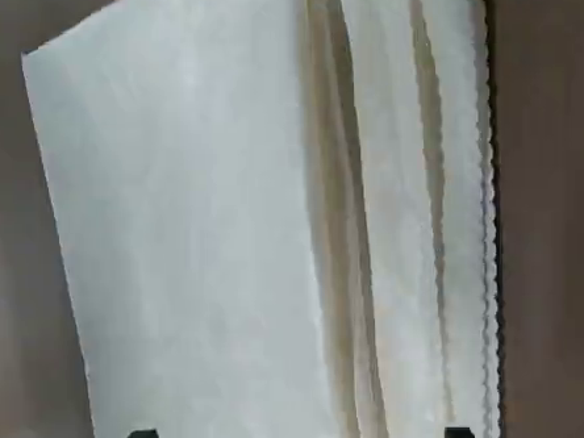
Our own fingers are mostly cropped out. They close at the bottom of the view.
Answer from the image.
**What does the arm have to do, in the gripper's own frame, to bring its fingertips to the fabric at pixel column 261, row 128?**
2.8 centimetres to the left, 10.6 centimetres up and 10.9 centimetres forward

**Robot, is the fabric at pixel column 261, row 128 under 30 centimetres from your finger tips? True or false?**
true

